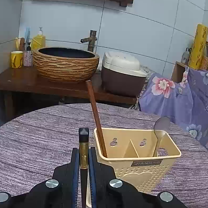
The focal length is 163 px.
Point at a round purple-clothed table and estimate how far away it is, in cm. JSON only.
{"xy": [20, 150], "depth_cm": 38.8}
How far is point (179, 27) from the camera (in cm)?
102.3
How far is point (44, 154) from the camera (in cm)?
39.3
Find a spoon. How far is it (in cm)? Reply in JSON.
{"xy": [160, 129], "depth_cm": 26.8}
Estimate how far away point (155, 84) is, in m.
0.811
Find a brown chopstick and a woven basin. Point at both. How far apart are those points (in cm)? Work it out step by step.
Brown chopstick: pixel (97, 115), depth: about 24.5 cm
Woven basin: pixel (66, 63), depth: about 74.5 cm
Gap across the image: about 25.5 cm
Depth gap = 74.5 - 24.5 = 50.0 cm
Distance = sqrt(gap across the image^2 + depth gap^2) = sqrt(25.5^2 + 50.0^2) = 56.1 cm
